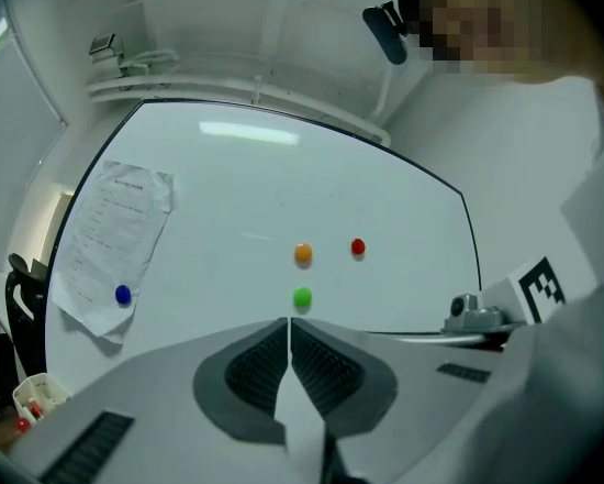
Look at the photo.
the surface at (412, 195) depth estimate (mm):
406
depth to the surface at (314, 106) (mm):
1180
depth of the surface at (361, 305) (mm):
277
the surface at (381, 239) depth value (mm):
328
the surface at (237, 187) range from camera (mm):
268
